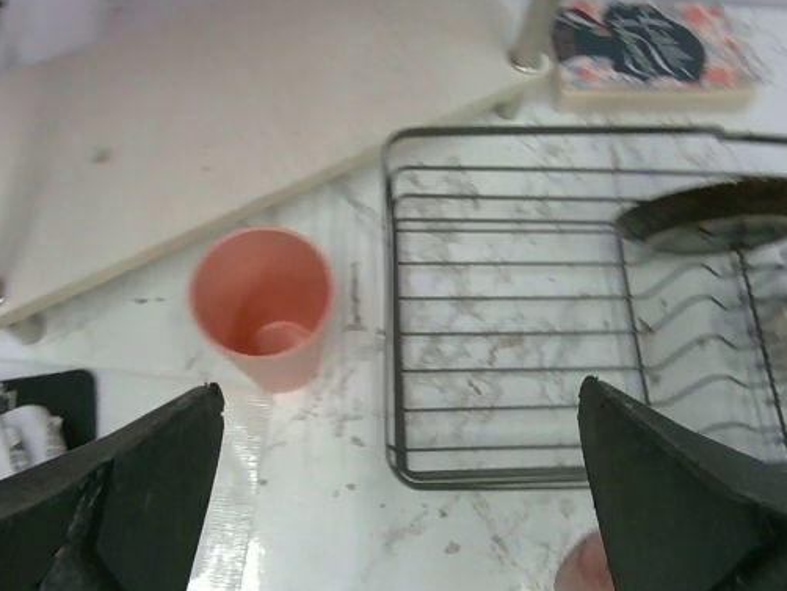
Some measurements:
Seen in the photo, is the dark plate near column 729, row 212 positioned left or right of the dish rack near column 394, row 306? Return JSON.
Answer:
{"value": "right"}
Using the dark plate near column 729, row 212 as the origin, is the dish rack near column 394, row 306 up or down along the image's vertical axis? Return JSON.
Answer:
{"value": "down"}
